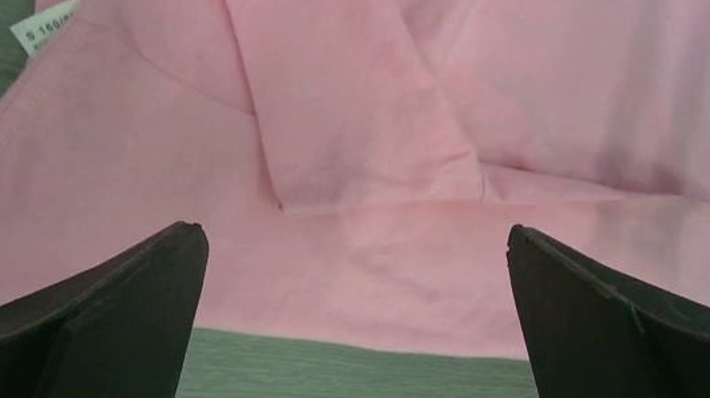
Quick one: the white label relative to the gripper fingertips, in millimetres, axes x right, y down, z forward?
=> -124, -74, 49
